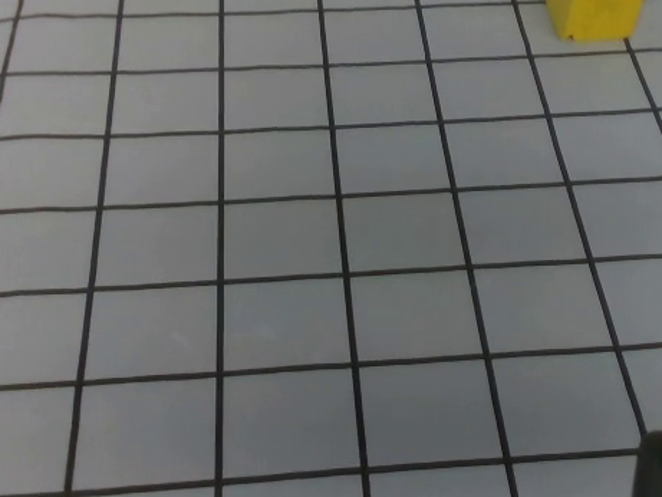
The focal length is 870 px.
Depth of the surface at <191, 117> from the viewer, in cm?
about 41.5 cm
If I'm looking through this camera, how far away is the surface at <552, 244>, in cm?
about 36.6 cm
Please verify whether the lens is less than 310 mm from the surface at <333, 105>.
nope
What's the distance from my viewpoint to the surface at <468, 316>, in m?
about 0.344 m
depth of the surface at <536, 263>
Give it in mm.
about 360 mm
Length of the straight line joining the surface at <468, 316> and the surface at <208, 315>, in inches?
about 4.0 in
